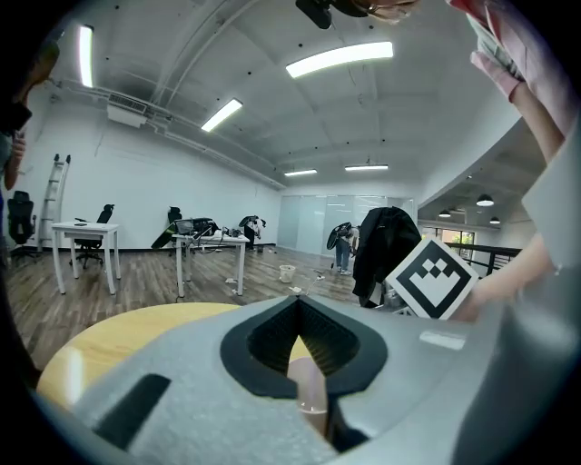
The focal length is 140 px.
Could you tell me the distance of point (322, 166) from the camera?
16.637 ft

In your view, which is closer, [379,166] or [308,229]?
[379,166]

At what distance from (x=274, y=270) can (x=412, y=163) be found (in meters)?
5.518

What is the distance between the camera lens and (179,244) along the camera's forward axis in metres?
1.240

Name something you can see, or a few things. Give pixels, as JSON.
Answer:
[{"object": "cup", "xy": [309, 390]}]

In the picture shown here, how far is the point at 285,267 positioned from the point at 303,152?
3992mm

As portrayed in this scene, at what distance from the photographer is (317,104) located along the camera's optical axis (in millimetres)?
2328

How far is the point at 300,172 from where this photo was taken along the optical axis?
14.095 ft

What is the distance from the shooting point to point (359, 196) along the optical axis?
4418 mm

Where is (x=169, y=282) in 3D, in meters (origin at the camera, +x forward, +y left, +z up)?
(1.479, 1.730, -0.731)

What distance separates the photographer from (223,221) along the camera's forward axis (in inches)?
157.81

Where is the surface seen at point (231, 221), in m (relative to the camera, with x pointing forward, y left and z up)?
(4.226, 1.986, 0.325)

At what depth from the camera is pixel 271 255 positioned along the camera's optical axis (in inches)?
162.35

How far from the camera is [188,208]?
3.088 m

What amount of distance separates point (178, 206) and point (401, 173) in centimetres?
683.1

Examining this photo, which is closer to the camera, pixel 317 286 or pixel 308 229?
pixel 317 286

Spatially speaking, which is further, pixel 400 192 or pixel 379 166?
pixel 400 192

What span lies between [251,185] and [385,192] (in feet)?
15.448
